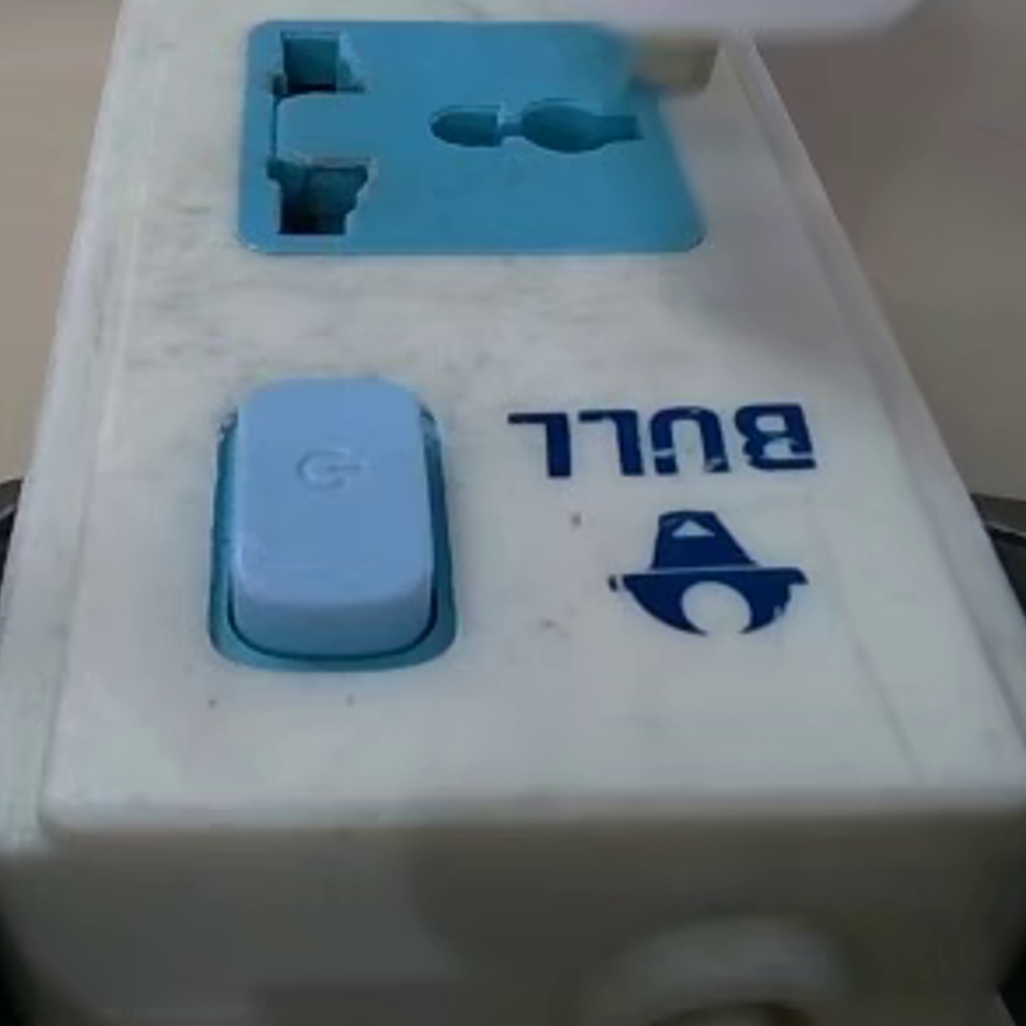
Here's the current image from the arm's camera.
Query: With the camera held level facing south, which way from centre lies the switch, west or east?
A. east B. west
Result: A
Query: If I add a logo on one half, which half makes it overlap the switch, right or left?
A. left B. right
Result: A
